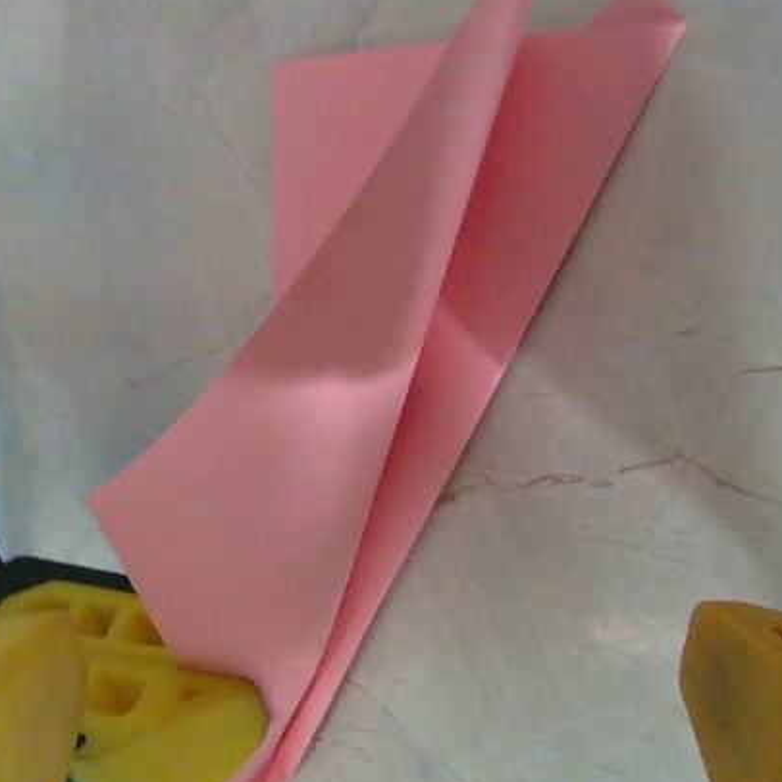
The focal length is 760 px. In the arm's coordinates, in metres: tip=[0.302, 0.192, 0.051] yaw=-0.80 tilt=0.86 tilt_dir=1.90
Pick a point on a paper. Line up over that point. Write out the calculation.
Paper: at (264, 526)
Going straight down, the gripper lands at: (568, 557)
Error right in the image ≈ -0.050 m
Error up in the image ≈ -0.001 m
Image right, in the arm's axes = (cos(yaw), sin(yaw)) = (cos(-0.80), sin(-0.80)) = (0.697, -0.717)
Image up, in the arm's axes = (-sin(yaw), cos(yaw)) = (0.717, 0.697)
Move = error right · image right + error up · image up = -0.050 · (0.697, -0.717) + (-0.001) · (0.717, 0.697) = (-0.036, 0.035) m
New position = tip + move = (0.302, 0.192) + (-0.036, 0.035) = (0.266, 0.227) m
Length of the move = √((-0.036)² + 0.035²) = 0.050 m
Lined up already (within 0.02 m)? 0.050 ≥ 0.02, so no
